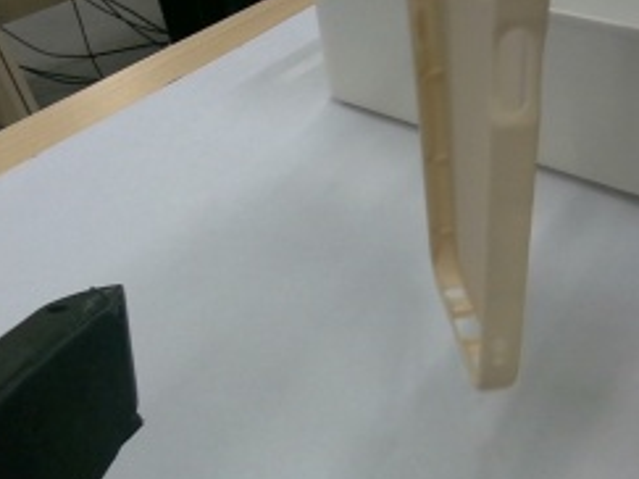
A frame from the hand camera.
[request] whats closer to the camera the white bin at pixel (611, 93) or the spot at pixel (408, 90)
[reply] white bin at pixel (611, 93)
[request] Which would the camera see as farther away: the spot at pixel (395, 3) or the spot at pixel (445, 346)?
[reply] spot at pixel (395, 3)
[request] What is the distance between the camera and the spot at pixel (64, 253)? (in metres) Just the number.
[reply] 0.323
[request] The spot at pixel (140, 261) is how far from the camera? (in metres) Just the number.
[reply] 0.314
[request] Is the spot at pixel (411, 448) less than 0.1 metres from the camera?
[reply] Nope.
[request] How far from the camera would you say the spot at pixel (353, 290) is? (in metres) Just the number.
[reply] 0.285
